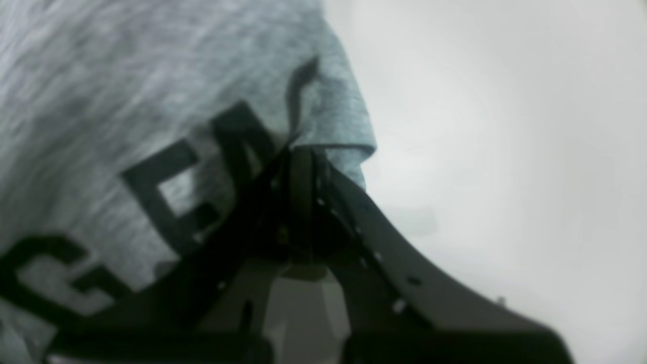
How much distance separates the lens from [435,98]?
0.110m

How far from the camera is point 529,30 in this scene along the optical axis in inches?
4.15

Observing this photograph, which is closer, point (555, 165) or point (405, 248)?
point (405, 248)

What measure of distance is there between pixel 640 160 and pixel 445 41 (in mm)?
91

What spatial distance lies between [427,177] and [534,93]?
0.052 m

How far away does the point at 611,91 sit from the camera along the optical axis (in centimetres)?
10.6

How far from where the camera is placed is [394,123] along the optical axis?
0.112 metres

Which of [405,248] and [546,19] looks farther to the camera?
[546,19]

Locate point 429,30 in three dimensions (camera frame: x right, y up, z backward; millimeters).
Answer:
(41, 59, -107)

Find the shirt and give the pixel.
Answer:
(126, 75)

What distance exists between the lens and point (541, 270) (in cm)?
11.4

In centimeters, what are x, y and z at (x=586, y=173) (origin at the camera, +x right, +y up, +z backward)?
(10.4, 0.4, -10.9)

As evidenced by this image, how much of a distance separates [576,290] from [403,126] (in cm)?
10.0

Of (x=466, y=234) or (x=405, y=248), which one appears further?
(x=466, y=234)

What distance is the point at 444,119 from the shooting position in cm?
11.1

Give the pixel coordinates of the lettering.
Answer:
(149, 191)

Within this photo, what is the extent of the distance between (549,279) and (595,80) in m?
0.081

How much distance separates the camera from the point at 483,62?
0.353ft

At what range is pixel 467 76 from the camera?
10.8 cm
